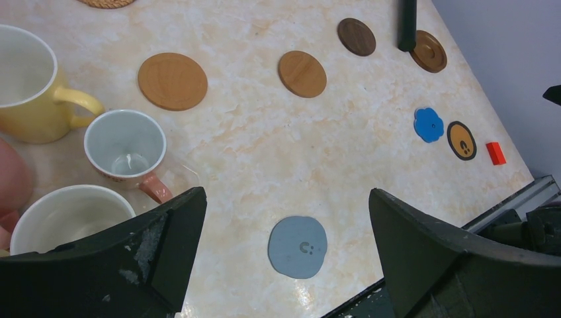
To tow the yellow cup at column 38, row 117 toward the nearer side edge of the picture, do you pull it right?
No.
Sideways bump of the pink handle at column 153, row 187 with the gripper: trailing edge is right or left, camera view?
Right.
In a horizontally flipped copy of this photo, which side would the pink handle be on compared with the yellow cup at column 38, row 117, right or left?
Left.
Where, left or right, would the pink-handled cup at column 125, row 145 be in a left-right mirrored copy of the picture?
Right.
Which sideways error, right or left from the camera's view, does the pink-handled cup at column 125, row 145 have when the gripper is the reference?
Left.
